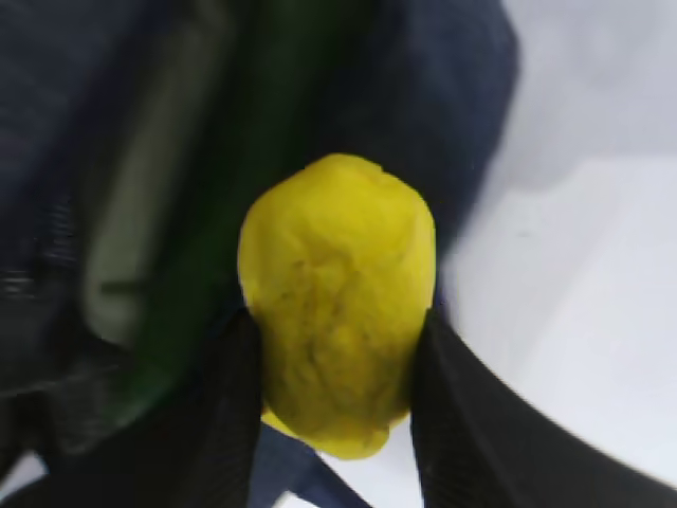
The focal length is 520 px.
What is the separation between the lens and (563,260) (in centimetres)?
18.9

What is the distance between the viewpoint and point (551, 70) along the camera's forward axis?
0.191 metres

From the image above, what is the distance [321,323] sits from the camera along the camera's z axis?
106mm

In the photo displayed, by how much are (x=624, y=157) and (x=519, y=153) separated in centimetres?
3.5

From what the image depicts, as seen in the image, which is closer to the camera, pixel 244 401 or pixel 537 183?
pixel 244 401

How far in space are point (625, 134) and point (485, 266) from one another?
67 mm

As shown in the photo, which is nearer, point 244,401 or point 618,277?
point 244,401

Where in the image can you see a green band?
(227, 202)

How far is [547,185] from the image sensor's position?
192mm

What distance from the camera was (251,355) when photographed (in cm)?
9.8

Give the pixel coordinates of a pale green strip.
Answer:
(139, 243)

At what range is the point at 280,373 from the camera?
0.362 feet

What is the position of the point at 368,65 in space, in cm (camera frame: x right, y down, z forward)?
(0.8, -5.2, 15.8)

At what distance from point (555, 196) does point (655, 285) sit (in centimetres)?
4.4

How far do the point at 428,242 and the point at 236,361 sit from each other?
49 mm

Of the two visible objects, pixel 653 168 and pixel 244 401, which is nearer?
pixel 244 401

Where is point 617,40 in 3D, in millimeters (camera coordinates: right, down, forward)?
(94, -66, 179)

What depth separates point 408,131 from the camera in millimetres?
160

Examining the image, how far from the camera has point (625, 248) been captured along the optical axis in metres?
0.178
